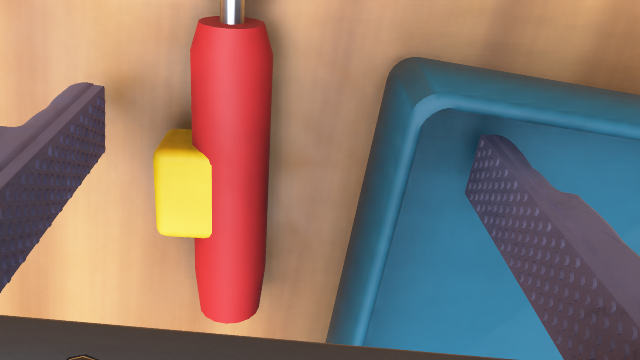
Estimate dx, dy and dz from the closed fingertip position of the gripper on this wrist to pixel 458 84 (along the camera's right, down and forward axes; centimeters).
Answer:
(5.2, -1.7, -2.2)

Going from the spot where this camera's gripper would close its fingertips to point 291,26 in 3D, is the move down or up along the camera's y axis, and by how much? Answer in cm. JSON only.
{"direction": "up", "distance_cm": 4.1}

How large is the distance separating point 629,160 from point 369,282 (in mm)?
118

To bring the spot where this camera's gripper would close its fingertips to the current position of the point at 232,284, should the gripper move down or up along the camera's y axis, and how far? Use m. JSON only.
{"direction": "down", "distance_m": 0.053}

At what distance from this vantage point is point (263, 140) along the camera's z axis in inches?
8.14

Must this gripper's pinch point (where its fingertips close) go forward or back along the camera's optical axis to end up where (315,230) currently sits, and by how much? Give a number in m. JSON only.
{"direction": "forward", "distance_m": 0.040}

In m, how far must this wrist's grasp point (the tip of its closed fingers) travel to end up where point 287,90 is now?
0.02

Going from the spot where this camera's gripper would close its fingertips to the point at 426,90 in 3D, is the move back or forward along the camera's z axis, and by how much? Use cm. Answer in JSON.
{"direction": "back", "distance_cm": 3.0}

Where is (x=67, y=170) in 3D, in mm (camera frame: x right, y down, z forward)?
(-71, -3, 167)

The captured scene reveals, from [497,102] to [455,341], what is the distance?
0.13 m

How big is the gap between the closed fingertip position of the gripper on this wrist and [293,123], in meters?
0.02

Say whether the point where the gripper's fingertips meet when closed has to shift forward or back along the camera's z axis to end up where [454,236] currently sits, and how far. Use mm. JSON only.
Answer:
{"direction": "forward", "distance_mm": 37}

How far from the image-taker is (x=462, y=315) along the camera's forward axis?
26.2 cm

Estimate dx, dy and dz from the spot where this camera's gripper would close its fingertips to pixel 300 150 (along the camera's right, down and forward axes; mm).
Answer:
(1, 2, 24)

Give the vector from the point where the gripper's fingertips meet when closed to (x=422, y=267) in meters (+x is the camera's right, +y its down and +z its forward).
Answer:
(0.052, 0.050, 0.043)

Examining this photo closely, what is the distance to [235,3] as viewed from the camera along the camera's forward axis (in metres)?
0.19

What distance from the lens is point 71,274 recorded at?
252mm

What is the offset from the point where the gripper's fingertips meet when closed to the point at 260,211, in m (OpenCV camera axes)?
(-0.013, 0.025, 0.011)

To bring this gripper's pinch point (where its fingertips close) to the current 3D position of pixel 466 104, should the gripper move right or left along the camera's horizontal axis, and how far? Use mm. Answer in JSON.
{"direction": "right", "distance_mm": 52}

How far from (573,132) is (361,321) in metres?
0.11
